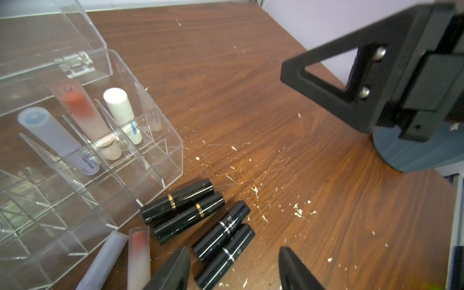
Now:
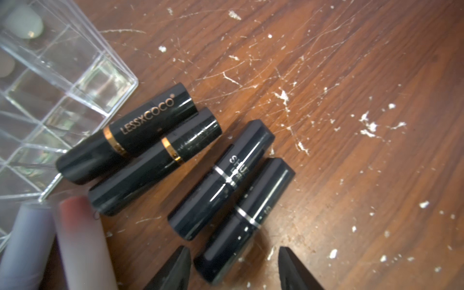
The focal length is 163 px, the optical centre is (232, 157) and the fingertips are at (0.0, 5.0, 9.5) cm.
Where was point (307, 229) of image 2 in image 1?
[266, 268]
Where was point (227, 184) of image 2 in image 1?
[225, 232]
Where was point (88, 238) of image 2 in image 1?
[145, 256]
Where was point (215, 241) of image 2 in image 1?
[209, 266]
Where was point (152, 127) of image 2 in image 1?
[191, 198]
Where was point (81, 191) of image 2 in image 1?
[145, 228]
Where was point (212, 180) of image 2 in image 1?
[217, 229]
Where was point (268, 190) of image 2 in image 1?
[240, 241]
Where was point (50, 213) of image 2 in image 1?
[127, 239]
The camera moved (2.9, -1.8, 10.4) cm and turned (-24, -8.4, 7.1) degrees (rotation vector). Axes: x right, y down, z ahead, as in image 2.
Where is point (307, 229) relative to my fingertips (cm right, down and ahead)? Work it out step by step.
In image 1: (266, 268)
Lens distortion: small, but non-square pixels can throw off triangulation
Estimated depth ≈ 11.4 cm
Right of the camera ≈ 5.3 cm
Down from the camera ≈ 4.7 cm
From the fingertips = (right, down, depth) - fingertips = (5.3, 4.7, 11.4) - (0.0, 5.0, 9.5) = (5.3, -0.3, 1.9) cm
If I closed now, would that point be between the fingertips? no
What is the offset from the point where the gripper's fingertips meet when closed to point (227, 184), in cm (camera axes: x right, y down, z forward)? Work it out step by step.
In image 1: (225, 232)
Lens distortion: small
Without the rotation = (225, 232) rotated by (24, 8.4, -7.1) degrees = (253, 158)
Disparity in x = 253 - 227 = 26 px
Pixels from centre = 253 - 232 = 21 px
Depth = (focal length × move right - pixels from centre × move ahead) / disparity = (163 × 2.9 - 21 × 10.4) / 26 = (472.7 - 218.4) / 26 = 254.3 / 26 = 9.8 cm
Right of the camera = (x - centre x) × depth / focal length = (227 - 232) × 9.8 / 163 = -0.3 cm
Down from the camera = (y - centre y) × depth / focal length = (184 - 157) × 9.8 / 163 = 1.6 cm
From the fingertips = (right, down, depth) - fingertips = (-0.3, 1.6, 9.8) - (0.0, 5.0, 9.5) = (-0.3, -3.4, 0.3) cm
If I closed now, would that point be between the fingertips? no
